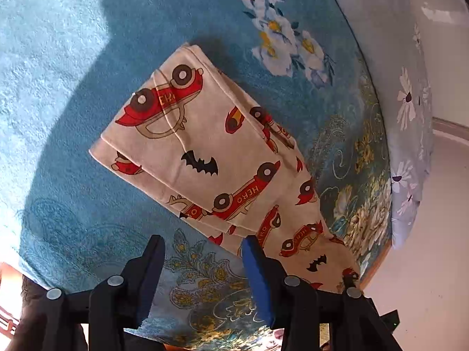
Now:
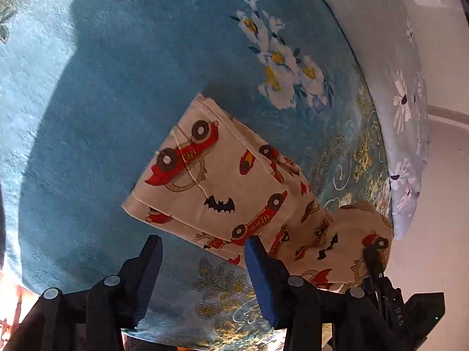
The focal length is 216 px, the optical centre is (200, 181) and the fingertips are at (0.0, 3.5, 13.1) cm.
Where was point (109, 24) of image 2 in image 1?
out of view
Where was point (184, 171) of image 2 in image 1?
[160, 115]
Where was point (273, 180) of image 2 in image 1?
[265, 146]
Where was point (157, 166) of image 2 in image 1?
[130, 106]
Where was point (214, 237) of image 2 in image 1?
[192, 204]
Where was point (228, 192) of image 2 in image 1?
[211, 150]
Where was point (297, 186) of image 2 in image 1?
[292, 161]
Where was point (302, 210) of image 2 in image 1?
[297, 188]
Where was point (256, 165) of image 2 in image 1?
[246, 125]
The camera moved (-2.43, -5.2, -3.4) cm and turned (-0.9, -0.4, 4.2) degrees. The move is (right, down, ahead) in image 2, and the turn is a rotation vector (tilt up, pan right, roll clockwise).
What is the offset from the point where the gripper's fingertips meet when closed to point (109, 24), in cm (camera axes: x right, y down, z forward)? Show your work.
Same point in image 1: out of view, so can't triangulate
Depth by eye ≈ 17.3 cm
Right of the camera ≈ -10.0 cm
Down from the camera ≈ -17.2 cm
From the fingertips = (right, down, depth) − fingertips = (-10.0, -17.2, 17.3) − (0.0, 3.5, 13.1) = (-10.0, -20.7, 4.2) cm
Is that point where the fingertips would close? no
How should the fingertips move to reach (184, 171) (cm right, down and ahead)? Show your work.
Same point in image 1: (160, 115)
Lens distortion: small
With the camera's turn undone = (160, 115) rotated by (0.9, 0.4, -4.2) degrees = (157, 114)
Parallax in y = 114 − 171 = -57 px
Pixels from centre = 114 − 181 = -67 px
Depth = (focal length × move down − pixels from centre × move ahead) ÷ parallax = (216 × (-5.2) − (-67) × (-3.4)) ÷ (-57) = (-1123.2 − 227.8) ÷ (-57) = -1351 ÷ (-57) = 23.7 cm
Right of the camera = (x − centre x) × depth ÷ focal length = (184 − 200) × 23.7 ÷ 216 = -1.8 cm
Down from the camera = (y − centre y) × depth ÷ focal length = (171 − 181) × 23.7 ÷ 216 = -1.1 cm
From the fingertips = (right, down, depth) − fingertips = (-1.8, -1.1, 23.7) − (0.0, 3.5, 13.1) = (-1.8, -4.6, 10.6) cm
Is that point where the fingertips would close? no
